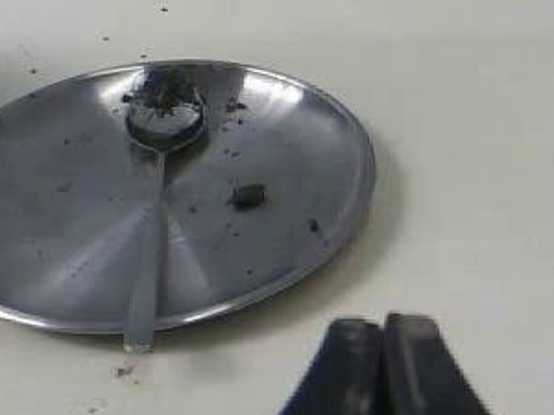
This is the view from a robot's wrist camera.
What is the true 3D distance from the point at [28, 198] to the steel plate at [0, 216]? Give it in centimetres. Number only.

1.7

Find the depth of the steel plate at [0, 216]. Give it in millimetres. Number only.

432

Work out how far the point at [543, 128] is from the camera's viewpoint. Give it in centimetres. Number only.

47.5

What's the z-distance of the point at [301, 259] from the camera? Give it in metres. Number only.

0.393

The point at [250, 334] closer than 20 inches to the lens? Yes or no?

Yes

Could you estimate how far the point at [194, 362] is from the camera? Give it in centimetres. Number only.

36.7

